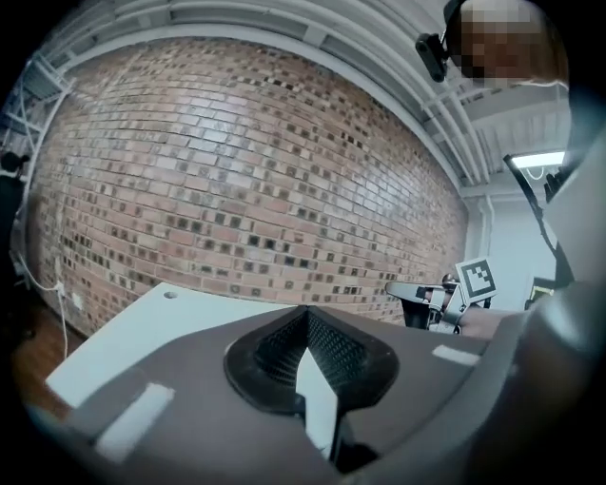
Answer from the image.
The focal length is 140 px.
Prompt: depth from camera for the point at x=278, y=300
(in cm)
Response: 69.7 cm.

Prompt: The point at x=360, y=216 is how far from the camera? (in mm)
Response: 812 mm.

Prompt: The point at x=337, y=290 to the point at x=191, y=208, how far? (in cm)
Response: 85.3 cm.

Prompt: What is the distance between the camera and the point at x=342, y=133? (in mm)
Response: 719 mm.

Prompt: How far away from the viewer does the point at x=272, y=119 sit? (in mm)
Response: 581 mm.

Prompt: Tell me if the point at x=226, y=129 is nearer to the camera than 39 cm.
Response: No.

